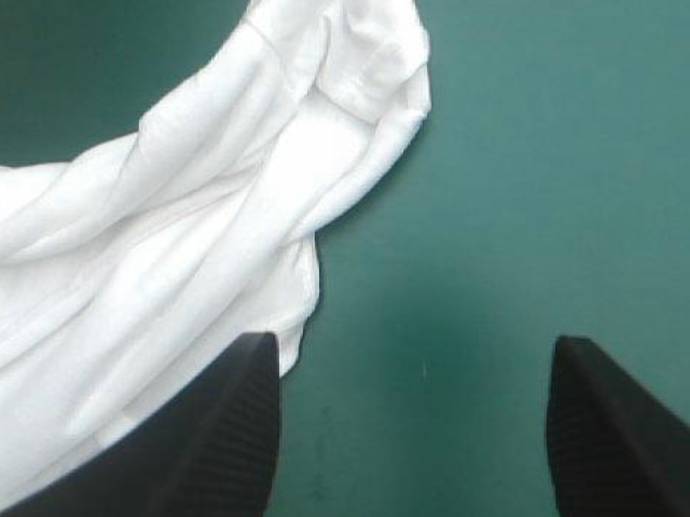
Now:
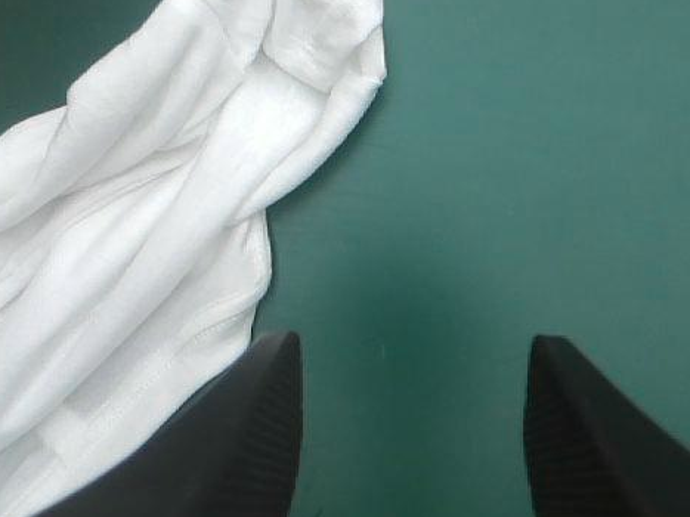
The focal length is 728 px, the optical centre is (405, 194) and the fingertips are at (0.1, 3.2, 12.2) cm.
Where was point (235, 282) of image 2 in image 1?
[285, 300]
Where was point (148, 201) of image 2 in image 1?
[207, 223]
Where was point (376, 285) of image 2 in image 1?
[417, 306]
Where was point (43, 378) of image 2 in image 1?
[106, 386]
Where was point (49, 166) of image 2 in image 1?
[120, 188]
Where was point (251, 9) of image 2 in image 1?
[307, 47]
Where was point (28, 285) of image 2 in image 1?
[94, 299]
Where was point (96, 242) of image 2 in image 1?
[158, 260]
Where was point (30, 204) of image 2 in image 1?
[100, 223]
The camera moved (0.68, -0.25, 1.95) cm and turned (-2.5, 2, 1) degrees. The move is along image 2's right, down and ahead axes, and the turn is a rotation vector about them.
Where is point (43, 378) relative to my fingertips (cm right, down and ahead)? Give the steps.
In image 1: (106, 386)
Lens distortion: small
With the camera's turn undone = (106, 386) rotated by (2.5, -2, -1) degrees = (82, 360)
Disparity in x = 82 - 43 = 39 px
Pixels from centre = 82 - 405 = -323 px
Depth = (focal length · move right - pixels from centre · move ahead) / disparity = (728 · 0.68 - (-323) · 1.95) / 39 = (495.04 - (-629.85)) / 39 = 1124.89 / 39 = 28.8 cm
Right of the camera ≈ -14.1 cm
Down from the camera ≈ 7.2 cm
From the fingertips = (right, down, depth) - fingertips = (-14.1, 7.2, 28.8) - (0.1, 3.2, 12.2) = (-14.2, 4.0, 16.6) cm
Between the fingers? no
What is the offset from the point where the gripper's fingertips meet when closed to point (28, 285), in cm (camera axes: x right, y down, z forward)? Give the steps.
In image 1: (94, 299)
Lens distortion: small
With the camera's turn undone = (94, 299) rotated by (2.5, -2, -1) degrees = (67, 274)
Disparity in x = 67 - 28 = 39 px
Pixels from centre = 67 - 405 = -338 px
Depth = (focal length · move right - pixels from centre · move ahead) / disparity = (728 · 0.68 - (-338) · 1.95) / 39 = (495.04 - (-659.1)) / 39 = 1154.14 / 39 = 29.6 cm
Right of the camera ≈ -15.2 cm
Down from the camera ≈ 3.7 cm
From the fingertips = (right, down, depth) - fingertips = (-15.2, 3.7, 29.6) - (0.1, 3.2, 12.2) = (-15.3, 0.5, 17.4) cm
Between the fingers? no
